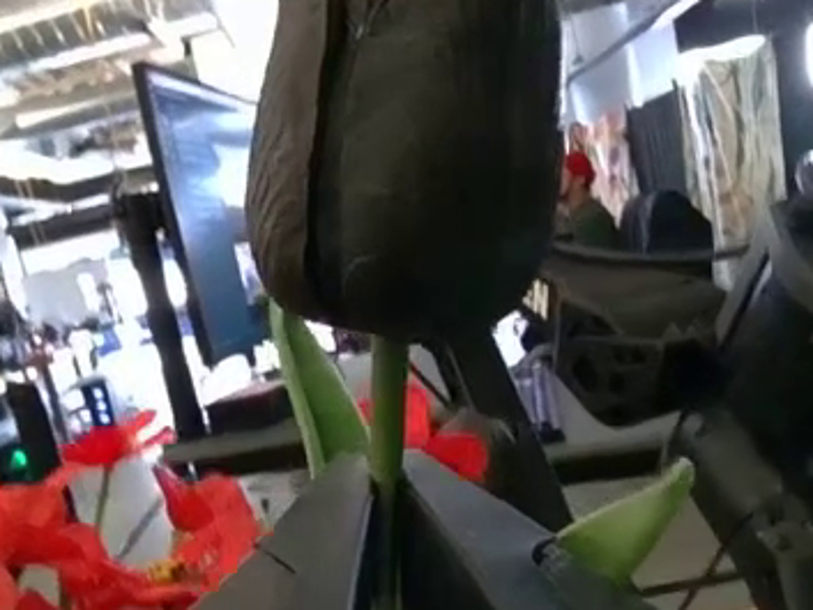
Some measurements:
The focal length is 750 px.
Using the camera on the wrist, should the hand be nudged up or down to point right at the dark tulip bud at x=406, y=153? up
